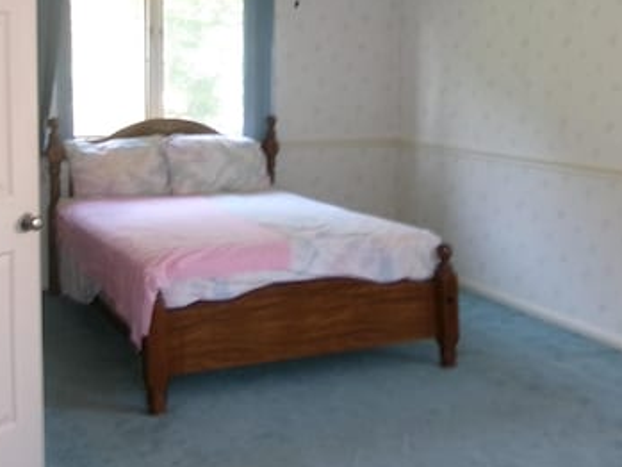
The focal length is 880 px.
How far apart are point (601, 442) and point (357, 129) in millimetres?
3270

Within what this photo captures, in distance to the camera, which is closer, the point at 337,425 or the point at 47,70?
the point at 337,425

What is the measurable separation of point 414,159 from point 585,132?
5.64 feet

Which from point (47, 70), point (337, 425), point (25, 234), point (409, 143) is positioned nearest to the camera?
point (25, 234)

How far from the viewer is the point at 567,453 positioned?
3.27 m

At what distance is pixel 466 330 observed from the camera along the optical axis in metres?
4.75

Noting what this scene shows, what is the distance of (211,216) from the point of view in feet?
14.6

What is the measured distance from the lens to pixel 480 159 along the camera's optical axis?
5.46 meters

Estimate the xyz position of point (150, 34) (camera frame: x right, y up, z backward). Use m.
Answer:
(-1.02, 1.27, -5.52)

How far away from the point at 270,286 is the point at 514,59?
223 cm

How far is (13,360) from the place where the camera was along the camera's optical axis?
9.28ft

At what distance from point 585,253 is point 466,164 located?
117cm

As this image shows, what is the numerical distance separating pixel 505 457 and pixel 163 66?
342 centimetres

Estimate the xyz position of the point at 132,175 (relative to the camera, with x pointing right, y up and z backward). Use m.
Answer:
(-1.05, 0.34, -5.17)

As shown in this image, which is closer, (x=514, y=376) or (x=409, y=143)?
(x=514, y=376)

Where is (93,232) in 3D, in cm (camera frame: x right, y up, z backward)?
(-108, 1, -435)

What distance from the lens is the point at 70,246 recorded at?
189 inches

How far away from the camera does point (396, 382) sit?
397 centimetres

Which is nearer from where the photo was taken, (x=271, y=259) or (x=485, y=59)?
(x=271, y=259)

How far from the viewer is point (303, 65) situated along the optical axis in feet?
19.4

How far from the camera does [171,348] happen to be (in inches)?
142

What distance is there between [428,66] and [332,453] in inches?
132

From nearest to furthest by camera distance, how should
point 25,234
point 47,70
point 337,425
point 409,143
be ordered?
1. point 25,234
2. point 337,425
3. point 47,70
4. point 409,143
